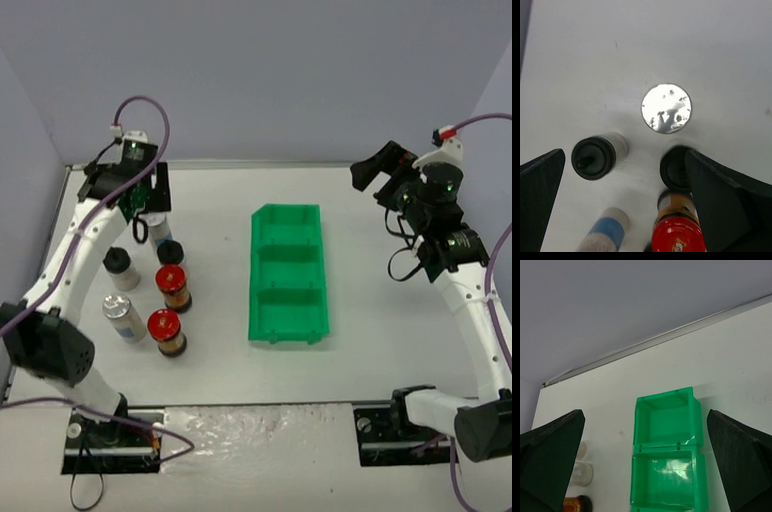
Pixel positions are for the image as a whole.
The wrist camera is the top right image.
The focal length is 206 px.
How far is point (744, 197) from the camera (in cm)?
7.0
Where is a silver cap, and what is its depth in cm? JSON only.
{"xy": [666, 108], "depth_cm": 22.8}
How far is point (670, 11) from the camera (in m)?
0.36
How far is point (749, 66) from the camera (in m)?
0.34
